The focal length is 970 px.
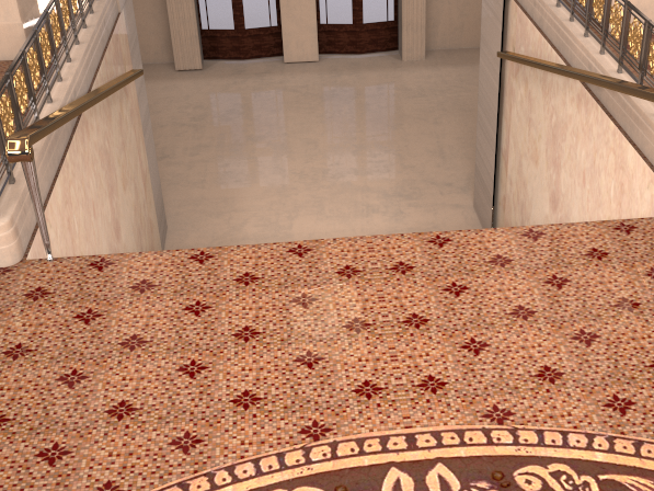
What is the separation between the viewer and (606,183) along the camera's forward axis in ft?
24.2

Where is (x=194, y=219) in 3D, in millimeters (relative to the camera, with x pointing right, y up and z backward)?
(-1679, 318, -12493)

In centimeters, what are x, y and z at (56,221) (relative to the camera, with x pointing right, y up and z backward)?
(-178, 15, -652)

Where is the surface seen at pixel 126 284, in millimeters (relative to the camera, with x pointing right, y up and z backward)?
(-1105, -220, -5427)

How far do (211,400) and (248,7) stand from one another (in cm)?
1368

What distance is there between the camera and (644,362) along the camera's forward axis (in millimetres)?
4577

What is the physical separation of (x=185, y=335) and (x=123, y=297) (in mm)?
546

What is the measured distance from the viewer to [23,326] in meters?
5.11

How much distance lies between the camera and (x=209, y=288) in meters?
5.35

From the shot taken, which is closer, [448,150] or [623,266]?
[623,266]

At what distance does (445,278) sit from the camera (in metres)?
5.33

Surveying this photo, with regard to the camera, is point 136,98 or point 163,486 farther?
point 136,98

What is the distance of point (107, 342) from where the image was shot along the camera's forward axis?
494 cm

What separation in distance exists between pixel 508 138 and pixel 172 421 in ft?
23.1

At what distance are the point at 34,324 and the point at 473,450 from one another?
7.95 feet

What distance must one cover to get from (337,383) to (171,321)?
104 centimetres

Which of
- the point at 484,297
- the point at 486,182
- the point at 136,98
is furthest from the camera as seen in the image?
the point at 486,182

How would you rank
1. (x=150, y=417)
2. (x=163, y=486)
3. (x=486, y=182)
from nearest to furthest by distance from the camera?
1. (x=163, y=486)
2. (x=150, y=417)
3. (x=486, y=182)

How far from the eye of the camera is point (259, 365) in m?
4.71

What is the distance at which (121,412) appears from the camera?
14.6 feet

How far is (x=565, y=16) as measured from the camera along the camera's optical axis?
8.59m

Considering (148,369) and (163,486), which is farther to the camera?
(148,369)

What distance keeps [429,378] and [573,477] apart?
888 millimetres
